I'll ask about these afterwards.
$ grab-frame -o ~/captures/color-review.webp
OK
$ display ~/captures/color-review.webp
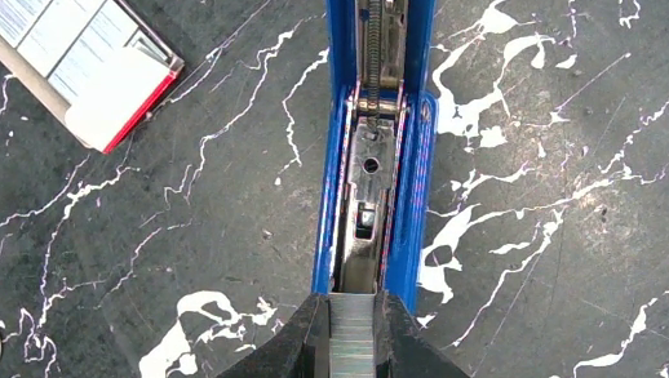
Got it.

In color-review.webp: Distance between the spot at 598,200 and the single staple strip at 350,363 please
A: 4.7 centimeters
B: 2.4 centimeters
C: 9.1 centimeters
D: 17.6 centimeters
C
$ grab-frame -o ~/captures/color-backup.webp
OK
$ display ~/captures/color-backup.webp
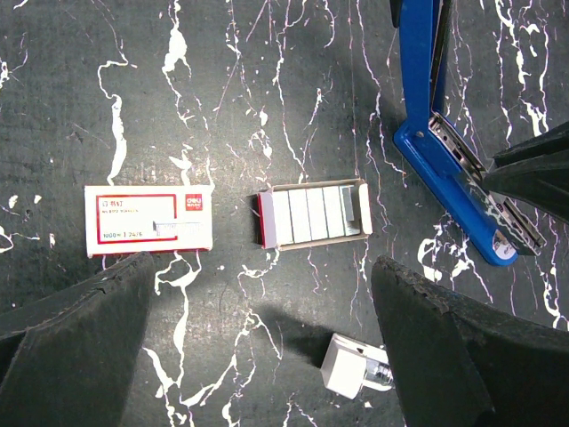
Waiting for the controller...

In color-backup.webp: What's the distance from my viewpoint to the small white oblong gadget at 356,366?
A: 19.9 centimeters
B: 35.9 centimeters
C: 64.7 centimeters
A
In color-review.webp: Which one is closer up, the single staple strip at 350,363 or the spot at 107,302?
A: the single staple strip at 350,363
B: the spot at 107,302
A
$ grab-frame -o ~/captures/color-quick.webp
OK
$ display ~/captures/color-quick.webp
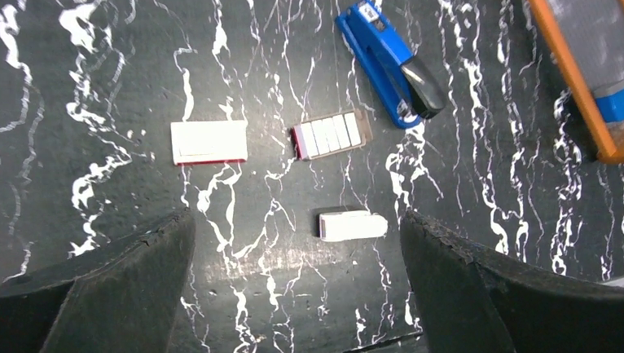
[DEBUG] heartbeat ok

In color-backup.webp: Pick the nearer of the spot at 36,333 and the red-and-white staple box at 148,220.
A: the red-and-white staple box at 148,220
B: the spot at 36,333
B
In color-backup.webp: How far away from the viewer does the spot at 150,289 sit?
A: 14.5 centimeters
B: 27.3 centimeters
A
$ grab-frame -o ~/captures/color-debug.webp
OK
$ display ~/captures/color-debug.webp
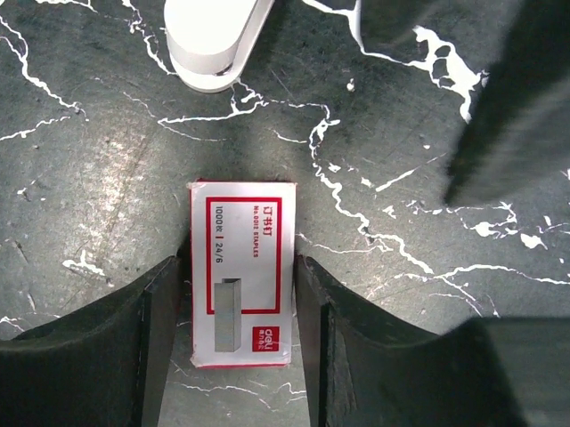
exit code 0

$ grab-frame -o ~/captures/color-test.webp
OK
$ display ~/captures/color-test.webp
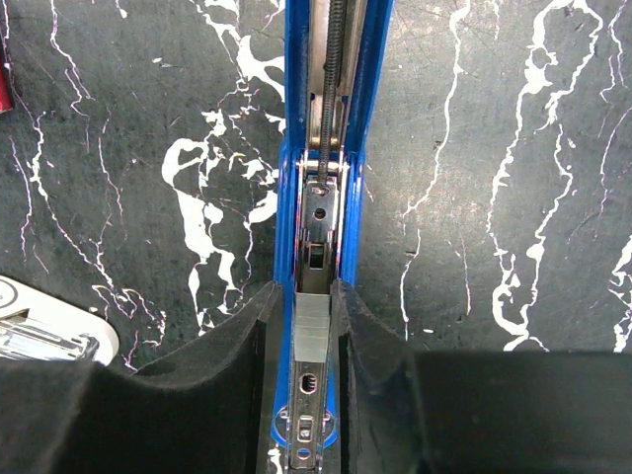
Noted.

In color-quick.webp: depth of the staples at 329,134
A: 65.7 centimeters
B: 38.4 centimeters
B
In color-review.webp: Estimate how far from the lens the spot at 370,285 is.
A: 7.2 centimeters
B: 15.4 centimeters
B
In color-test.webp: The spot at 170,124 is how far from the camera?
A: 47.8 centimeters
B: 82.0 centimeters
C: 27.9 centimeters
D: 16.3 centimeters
D
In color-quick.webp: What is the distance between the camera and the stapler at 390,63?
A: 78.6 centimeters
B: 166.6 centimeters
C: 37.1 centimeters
C
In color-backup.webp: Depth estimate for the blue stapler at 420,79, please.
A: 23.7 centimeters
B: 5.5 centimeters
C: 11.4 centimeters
A
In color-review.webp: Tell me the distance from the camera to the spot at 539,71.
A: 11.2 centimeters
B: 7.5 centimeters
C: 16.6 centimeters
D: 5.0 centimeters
C
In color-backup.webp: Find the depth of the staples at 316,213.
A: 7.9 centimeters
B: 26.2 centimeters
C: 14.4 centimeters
B
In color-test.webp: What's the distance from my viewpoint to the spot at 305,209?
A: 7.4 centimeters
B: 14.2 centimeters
B
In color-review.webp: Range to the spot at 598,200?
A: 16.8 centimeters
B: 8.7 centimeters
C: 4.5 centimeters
A
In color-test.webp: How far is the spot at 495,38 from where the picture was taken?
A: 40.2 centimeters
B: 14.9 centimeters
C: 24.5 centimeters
B
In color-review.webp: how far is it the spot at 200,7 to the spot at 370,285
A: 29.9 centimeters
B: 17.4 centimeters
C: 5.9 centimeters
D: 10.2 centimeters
D
